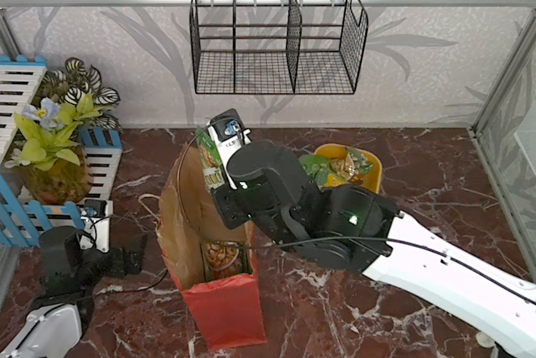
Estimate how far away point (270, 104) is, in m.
1.23
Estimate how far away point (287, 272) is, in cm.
96.5
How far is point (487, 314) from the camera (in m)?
0.43
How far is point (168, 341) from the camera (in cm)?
87.3
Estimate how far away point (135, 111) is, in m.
1.24
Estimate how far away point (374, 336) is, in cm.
87.7
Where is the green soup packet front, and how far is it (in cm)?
(223, 258), 95.9 cm
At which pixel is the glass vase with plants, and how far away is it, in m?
(71, 94), 0.899 m
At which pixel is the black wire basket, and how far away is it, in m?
(243, 41), 1.083 m
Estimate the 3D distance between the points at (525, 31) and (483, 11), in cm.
11.1
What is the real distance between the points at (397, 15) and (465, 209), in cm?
48.2
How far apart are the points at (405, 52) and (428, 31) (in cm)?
7.1
